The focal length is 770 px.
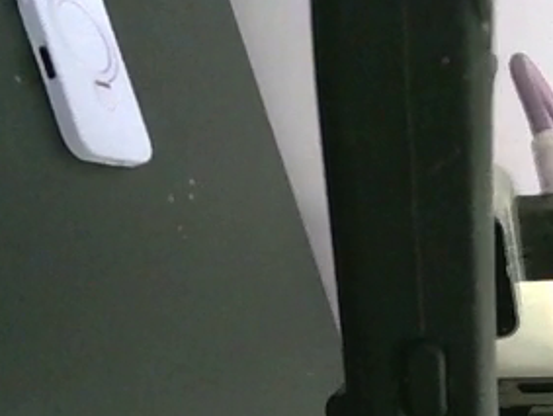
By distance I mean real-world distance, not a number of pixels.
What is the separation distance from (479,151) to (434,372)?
18mm

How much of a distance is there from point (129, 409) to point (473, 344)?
0.377 meters

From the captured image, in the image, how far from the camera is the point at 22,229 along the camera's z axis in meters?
0.394

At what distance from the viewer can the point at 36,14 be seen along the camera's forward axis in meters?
0.458

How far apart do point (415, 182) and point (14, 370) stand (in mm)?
327

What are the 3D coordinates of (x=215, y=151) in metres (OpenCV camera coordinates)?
(-0.045, -0.043, 0.636)

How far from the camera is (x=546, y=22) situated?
2.482ft

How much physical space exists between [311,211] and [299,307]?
143mm

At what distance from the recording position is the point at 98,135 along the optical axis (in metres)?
0.467

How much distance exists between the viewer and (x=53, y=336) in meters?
0.383

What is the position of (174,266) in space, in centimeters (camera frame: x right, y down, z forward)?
(-6.3, 3.9, 51.2)

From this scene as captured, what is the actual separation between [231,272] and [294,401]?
4.60 inches

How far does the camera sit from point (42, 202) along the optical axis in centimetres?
41.6

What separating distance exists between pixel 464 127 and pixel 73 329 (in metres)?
0.365

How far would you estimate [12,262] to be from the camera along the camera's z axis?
0.379 metres

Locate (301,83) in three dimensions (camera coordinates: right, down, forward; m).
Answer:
(0.029, -0.127, 0.830)

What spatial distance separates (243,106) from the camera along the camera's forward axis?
72.7cm

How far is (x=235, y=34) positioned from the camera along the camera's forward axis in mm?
777
